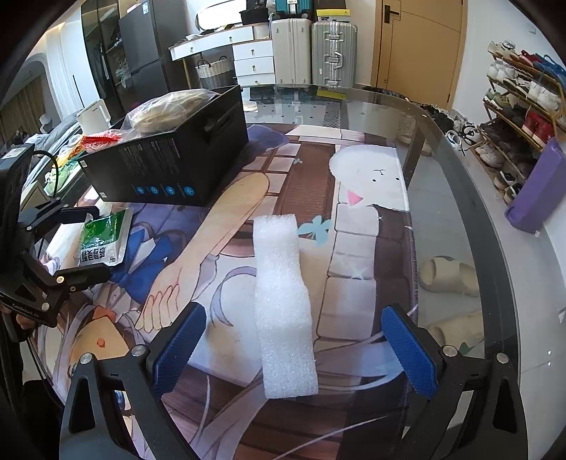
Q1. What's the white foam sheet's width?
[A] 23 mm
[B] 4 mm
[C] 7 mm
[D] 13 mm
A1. [A] 23 mm

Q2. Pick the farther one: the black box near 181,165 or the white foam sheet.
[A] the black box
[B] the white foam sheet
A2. [A] the black box

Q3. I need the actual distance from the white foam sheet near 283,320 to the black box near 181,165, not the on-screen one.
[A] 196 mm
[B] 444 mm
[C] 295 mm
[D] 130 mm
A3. [D] 130 mm

